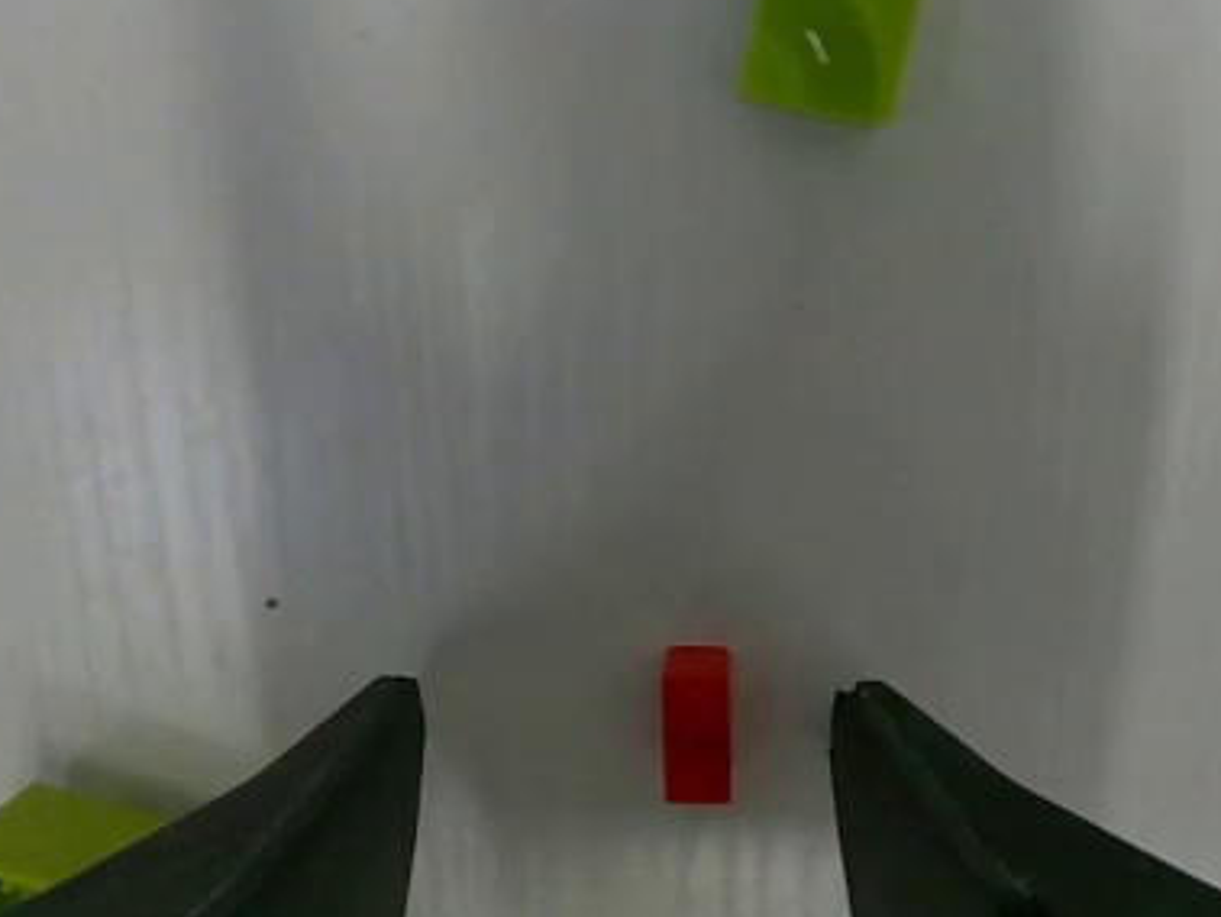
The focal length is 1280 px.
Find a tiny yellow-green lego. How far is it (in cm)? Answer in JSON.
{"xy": [834, 17], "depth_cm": 12.5}
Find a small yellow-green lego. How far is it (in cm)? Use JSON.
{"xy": [53, 831], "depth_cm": 14.9}
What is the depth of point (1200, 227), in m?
0.14
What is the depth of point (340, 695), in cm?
15.5
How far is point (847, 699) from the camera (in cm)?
14.1
